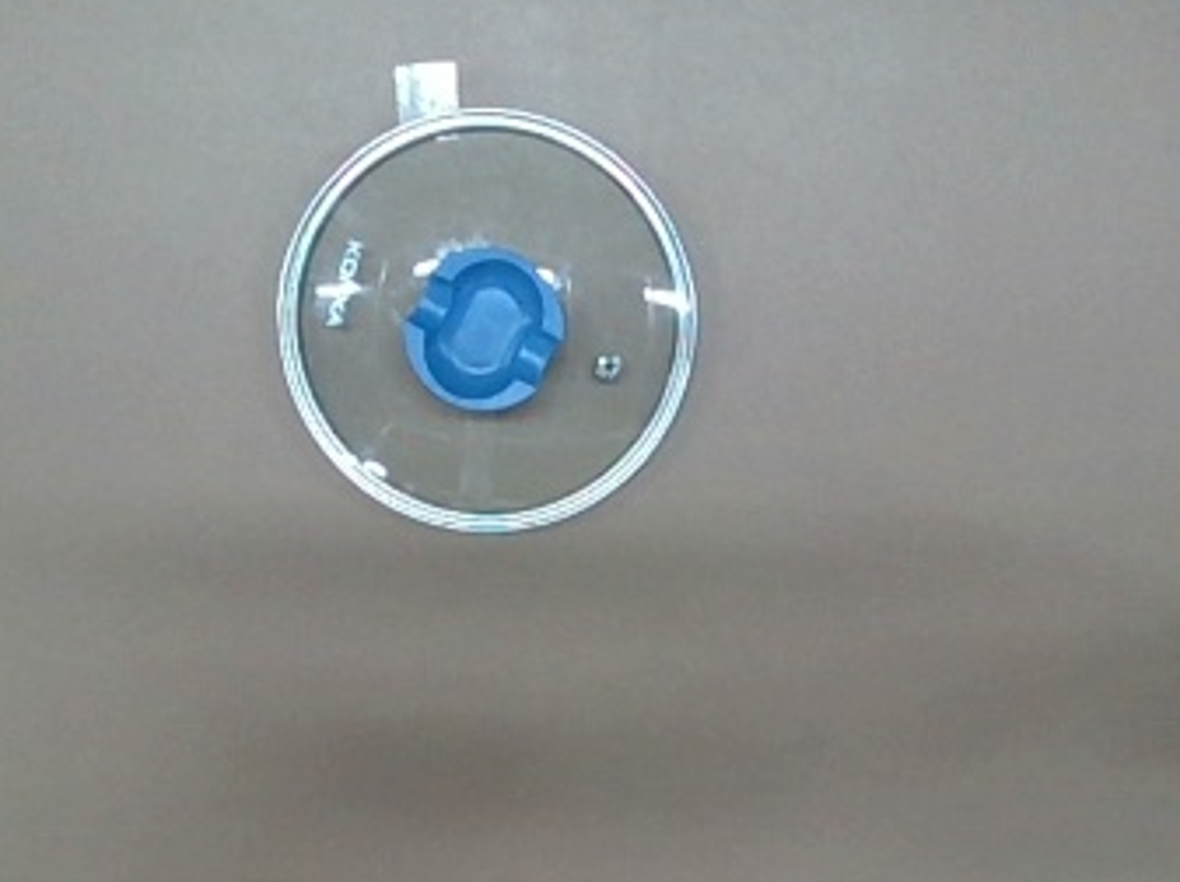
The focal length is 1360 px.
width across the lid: 6.8 inches
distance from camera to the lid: 20.5 inches
